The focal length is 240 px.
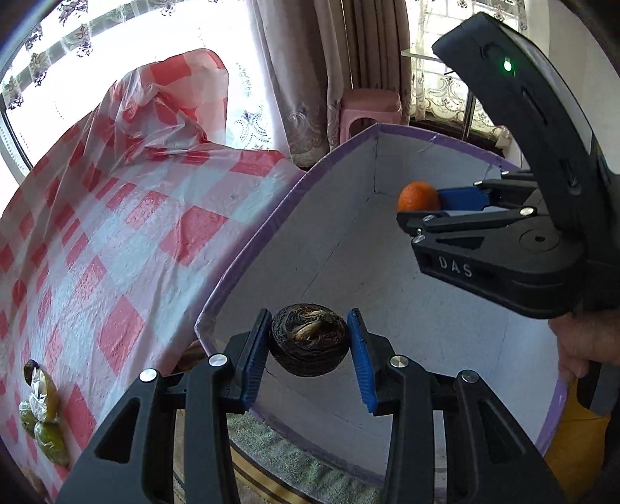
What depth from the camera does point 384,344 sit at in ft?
0.285

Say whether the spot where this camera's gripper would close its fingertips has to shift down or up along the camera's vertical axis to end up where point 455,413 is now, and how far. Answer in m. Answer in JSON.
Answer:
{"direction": "down", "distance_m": 0.016}

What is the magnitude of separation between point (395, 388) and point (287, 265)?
0.167 m

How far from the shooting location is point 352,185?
28.4cm

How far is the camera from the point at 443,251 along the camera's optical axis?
92 millimetres

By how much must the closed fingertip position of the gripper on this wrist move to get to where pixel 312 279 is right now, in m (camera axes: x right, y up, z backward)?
(0.001, 0.009, -0.144)

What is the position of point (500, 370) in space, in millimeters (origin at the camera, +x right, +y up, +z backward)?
(207, -124, -179)

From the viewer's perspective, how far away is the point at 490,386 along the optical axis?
6.80 inches

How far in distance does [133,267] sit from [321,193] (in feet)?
0.667

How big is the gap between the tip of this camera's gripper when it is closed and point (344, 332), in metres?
0.030

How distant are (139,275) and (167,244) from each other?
0.135ft

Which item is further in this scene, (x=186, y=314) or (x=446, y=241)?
(x=186, y=314)

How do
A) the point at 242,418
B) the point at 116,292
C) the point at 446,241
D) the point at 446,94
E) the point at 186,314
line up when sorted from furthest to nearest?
the point at 446,94 > the point at 116,292 > the point at 186,314 > the point at 242,418 > the point at 446,241

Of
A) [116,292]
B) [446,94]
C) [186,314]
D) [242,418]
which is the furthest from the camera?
[446,94]

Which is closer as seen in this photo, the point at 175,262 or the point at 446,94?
the point at 175,262

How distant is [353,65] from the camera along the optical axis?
1.072 metres

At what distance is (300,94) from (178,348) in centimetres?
104.6

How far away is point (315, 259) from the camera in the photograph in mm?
267

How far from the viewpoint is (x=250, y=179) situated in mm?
227

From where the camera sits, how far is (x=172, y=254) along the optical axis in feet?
0.606

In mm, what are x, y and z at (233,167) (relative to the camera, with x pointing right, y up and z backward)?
(-87, 101, -246)

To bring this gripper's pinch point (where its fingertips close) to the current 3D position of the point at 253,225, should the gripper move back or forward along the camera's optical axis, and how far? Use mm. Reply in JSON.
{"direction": "forward", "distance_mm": 58}

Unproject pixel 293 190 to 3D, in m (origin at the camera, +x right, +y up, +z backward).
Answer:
(-0.016, 0.058, -0.199)

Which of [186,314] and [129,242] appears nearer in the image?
[186,314]

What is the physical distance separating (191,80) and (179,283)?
1.026ft

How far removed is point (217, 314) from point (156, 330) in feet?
0.180

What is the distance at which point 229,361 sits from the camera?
0.073 meters
